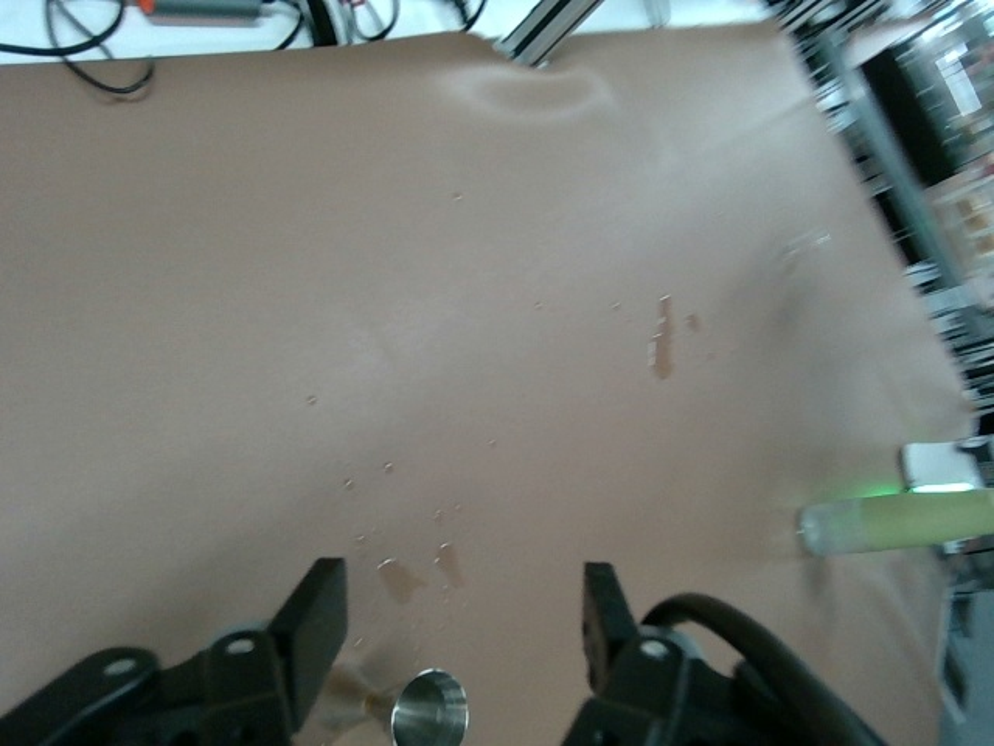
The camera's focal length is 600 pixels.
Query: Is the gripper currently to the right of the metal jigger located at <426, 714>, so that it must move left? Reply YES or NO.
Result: YES.
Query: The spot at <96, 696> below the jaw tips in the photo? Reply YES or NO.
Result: YES.
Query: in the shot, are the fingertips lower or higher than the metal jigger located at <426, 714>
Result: Higher.
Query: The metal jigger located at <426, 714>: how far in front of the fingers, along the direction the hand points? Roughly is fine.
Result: Approx. 0.16 meters.
